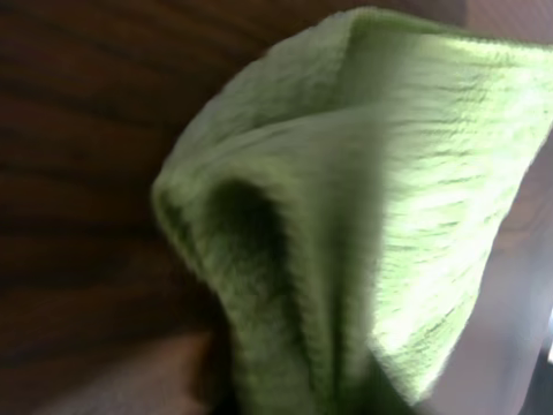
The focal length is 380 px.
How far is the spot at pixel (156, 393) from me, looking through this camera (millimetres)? 95 mm
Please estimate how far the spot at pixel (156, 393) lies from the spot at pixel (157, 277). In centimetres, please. 3.1 cm
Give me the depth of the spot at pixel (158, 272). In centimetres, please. 8.8 cm
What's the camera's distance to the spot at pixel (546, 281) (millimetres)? 568 mm
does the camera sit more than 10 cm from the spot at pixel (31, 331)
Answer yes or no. No
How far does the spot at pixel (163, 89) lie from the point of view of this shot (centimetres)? 7.8 cm
